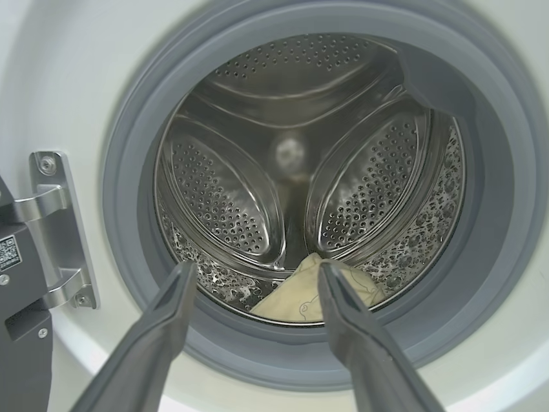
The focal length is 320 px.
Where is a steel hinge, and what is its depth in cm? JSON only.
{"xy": [45, 210], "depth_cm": 21.9}
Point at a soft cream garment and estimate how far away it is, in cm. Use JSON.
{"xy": [292, 302], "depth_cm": 42.7}
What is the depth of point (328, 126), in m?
0.511
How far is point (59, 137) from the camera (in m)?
0.214
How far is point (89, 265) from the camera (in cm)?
25.9
